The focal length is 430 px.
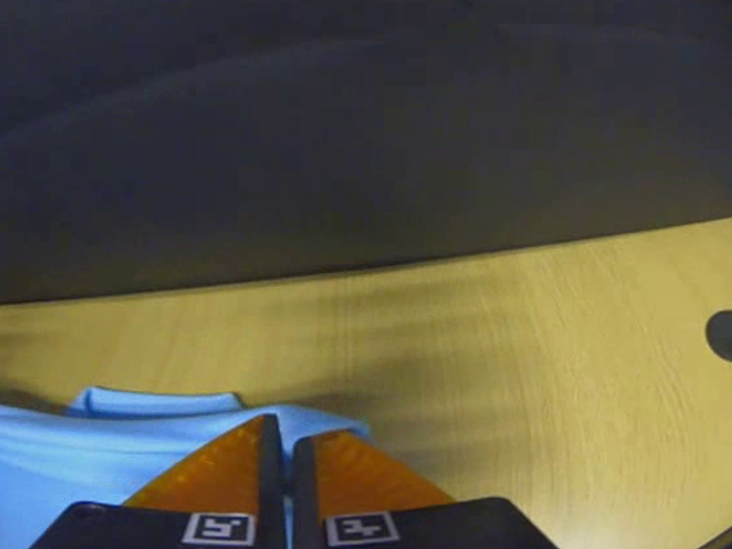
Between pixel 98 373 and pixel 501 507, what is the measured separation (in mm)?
407

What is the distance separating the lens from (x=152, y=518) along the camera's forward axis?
0.229 feet

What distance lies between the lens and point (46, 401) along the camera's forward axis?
326mm

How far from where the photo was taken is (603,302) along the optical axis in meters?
0.334

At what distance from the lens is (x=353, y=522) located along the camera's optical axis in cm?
7.9

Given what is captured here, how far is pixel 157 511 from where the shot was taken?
0.239 ft

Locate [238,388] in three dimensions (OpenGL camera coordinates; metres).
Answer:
(-0.105, -0.113, -0.332)

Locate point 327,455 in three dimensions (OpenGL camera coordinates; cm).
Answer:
(-1.0, -6.5, -12.1)

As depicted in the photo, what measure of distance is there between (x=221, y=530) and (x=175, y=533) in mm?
10

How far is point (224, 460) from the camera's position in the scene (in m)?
0.110

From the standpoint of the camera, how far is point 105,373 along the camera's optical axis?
35.0 centimetres

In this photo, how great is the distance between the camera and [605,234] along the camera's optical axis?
38.7cm

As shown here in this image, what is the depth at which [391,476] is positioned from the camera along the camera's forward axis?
109mm

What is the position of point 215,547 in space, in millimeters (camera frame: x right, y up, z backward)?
(-27, -64, -64)
